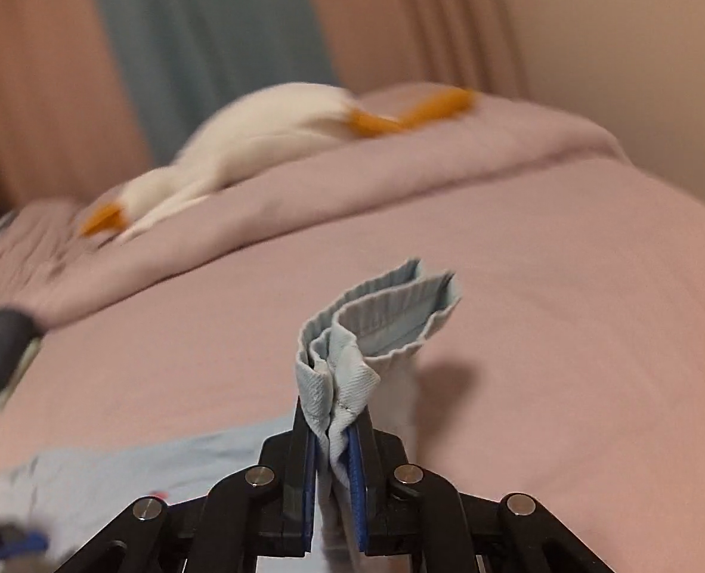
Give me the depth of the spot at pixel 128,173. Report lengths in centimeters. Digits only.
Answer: 125.6
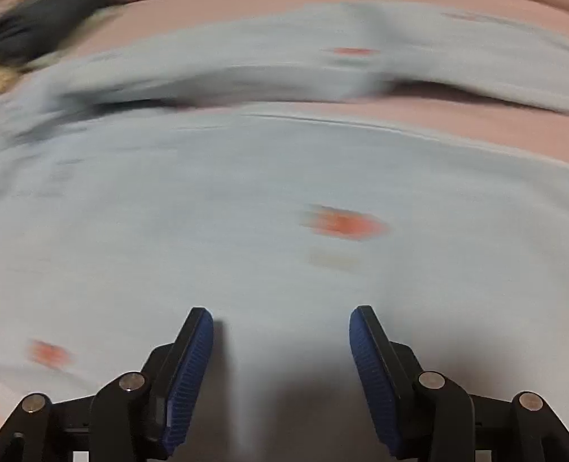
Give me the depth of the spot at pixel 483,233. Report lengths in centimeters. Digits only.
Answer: 12.3
